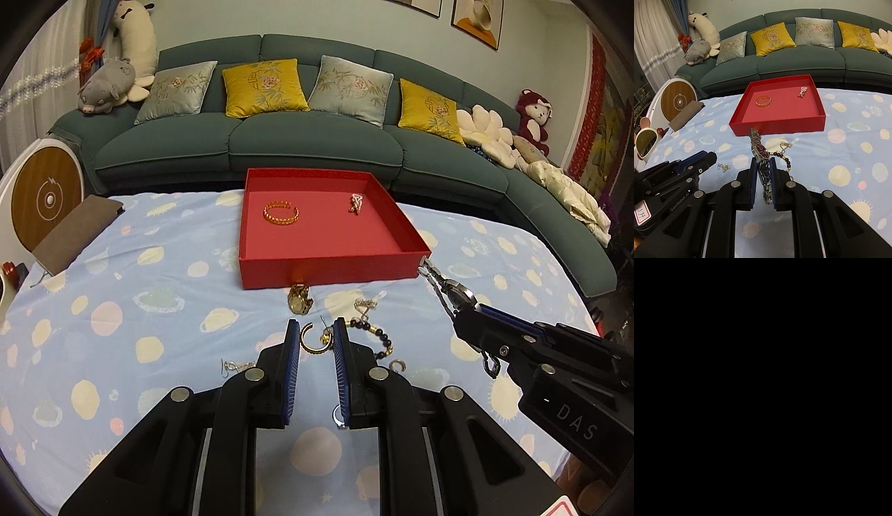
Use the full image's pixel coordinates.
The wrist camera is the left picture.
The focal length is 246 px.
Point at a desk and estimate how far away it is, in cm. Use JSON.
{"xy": [119, 309], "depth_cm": 22.5}
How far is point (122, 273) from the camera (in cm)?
26.4
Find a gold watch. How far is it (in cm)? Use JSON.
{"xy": [300, 299], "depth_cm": 27.2}
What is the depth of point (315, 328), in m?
0.257
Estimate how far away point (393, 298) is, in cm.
30.0
